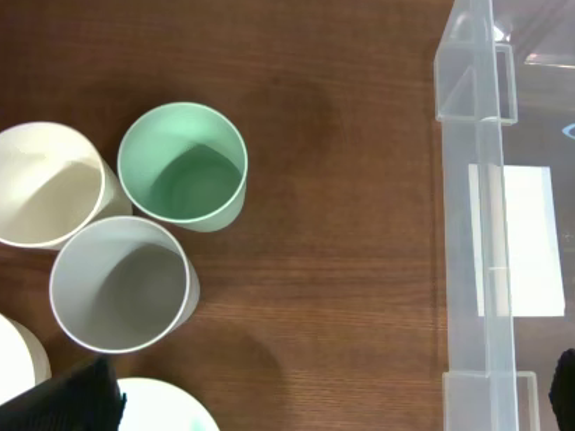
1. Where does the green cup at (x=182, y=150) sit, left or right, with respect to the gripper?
left
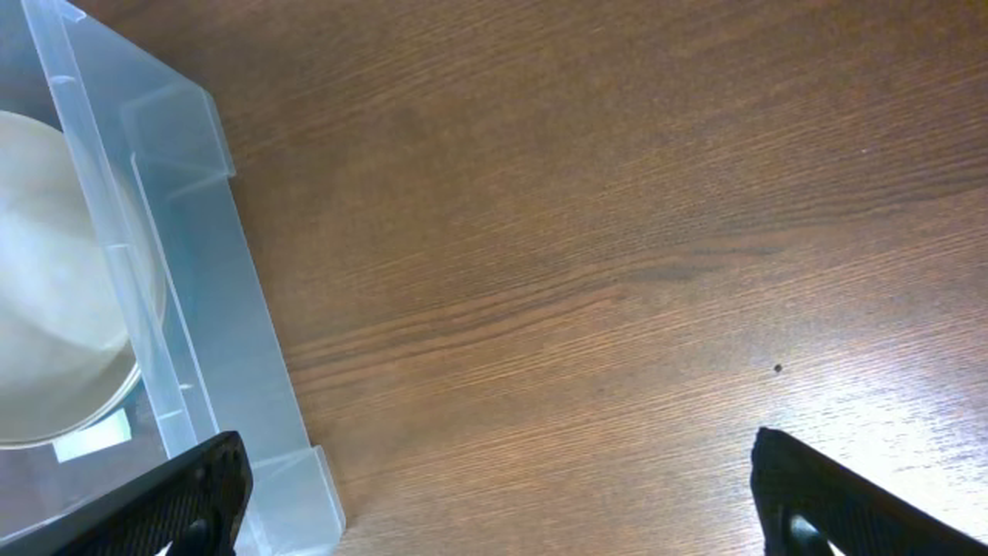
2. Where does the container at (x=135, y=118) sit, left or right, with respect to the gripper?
left
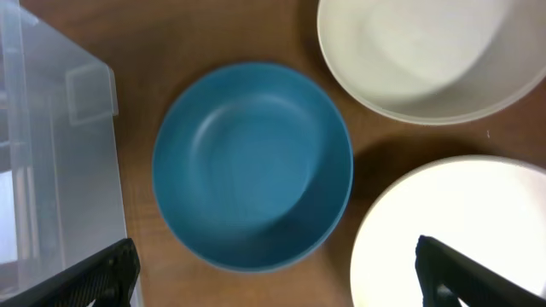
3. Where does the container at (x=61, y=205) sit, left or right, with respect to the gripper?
left
